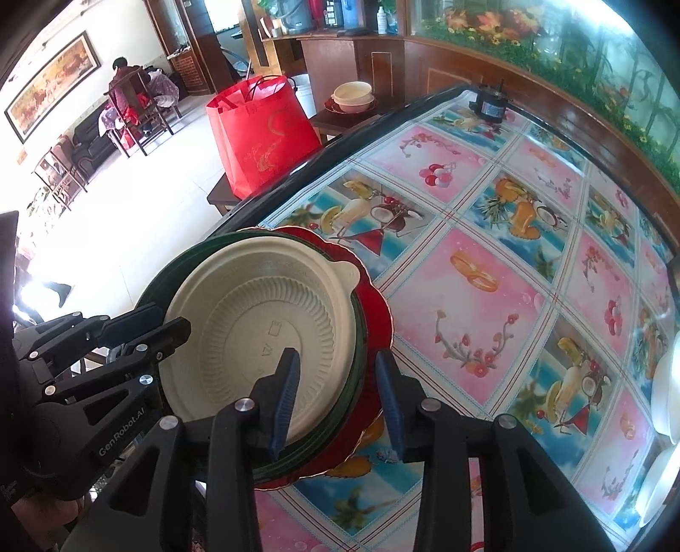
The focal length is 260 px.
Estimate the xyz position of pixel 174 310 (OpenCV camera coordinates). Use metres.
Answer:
(-0.117, 0.017, 0.162)

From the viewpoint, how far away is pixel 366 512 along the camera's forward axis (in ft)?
0.47

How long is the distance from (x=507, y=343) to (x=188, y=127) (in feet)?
9.94

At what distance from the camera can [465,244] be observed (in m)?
0.23

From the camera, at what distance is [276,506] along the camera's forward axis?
0.15 m

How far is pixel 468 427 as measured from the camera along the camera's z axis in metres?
0.07

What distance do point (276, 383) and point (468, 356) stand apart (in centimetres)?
16.4

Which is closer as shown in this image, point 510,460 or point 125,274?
point 510,460

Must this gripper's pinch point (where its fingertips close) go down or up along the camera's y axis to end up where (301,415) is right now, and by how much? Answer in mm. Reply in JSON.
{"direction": "down", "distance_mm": 26}

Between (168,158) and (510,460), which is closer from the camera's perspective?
(510,460)

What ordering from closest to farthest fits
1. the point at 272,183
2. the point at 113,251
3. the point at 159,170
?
1. the point at 272,183
2. the point at 113,251
3. the point at 159,170

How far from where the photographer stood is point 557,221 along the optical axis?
23.3 centimetres

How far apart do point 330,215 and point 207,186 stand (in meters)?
1.57

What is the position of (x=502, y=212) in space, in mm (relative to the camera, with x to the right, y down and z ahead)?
(189, -86, 247)

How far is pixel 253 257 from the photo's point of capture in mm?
173

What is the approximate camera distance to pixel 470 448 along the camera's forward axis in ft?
0.21

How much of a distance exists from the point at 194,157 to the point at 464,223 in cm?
215.0

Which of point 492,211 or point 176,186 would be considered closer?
point 492,211

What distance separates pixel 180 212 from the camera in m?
1.39

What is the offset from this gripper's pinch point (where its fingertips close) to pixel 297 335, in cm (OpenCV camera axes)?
(-2.8, -0.4, 4.5)

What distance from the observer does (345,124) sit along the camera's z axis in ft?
2.60

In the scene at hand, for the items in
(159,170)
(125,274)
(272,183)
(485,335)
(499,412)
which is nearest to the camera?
(499,412)

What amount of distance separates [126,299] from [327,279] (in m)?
1.58

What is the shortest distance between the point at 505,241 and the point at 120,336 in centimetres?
34.1

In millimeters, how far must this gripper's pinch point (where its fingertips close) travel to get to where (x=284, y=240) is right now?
85

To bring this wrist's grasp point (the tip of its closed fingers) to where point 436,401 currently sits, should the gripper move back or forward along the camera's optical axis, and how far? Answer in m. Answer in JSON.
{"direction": "back", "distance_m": 0.053}

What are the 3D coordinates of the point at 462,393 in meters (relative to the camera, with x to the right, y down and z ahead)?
(0.098, 0.083, 0.178)
